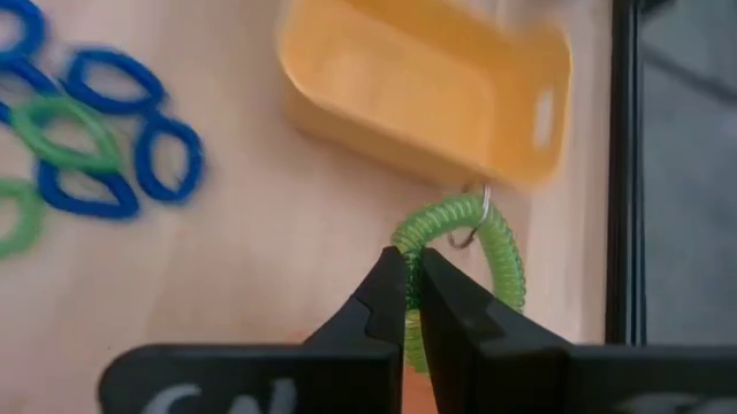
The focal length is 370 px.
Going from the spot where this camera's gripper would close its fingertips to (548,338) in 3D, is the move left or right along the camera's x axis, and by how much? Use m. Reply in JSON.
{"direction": "right", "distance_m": 0.018}

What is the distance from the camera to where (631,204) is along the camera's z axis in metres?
0.41

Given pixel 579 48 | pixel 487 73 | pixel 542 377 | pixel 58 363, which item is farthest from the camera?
pixel 579 48

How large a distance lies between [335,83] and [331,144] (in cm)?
5.2

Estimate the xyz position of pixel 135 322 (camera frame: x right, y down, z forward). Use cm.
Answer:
(-14.3, 7.1, 22.9)

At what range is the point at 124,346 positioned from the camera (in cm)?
22.4

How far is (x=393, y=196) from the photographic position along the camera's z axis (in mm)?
314

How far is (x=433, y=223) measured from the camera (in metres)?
0.12

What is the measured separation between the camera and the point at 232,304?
252 millimetres

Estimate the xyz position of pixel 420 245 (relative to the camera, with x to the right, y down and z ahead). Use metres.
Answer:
(0.016, 0.011, 0.113)

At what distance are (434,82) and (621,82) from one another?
0.28 metres

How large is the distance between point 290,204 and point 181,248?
0.08m

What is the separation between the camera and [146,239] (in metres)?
0.24

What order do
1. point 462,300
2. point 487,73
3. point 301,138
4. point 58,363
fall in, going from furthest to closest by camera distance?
1. point 487,73
2. point 301,138
3. point 58,363
4. point 462,300

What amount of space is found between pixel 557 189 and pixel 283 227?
295mm

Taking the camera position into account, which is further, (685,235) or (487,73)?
(685,235)

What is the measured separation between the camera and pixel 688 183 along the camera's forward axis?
171.1cm

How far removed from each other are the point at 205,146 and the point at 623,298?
16.37 inches

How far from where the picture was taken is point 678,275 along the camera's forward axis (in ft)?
5.12

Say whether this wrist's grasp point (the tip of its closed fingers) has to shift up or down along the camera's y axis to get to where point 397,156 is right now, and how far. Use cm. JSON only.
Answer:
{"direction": "up", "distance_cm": 5.5}

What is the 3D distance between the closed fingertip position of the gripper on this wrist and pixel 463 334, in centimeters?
4.6

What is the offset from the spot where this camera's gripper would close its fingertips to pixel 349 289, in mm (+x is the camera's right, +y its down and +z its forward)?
(-24, 43, 176)

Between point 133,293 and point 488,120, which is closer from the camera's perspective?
point 133,293

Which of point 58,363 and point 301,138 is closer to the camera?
point 58,363

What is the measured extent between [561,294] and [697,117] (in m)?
2.13

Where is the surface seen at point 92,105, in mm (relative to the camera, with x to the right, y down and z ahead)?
(-169, -63, 228)

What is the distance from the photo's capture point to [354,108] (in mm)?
309
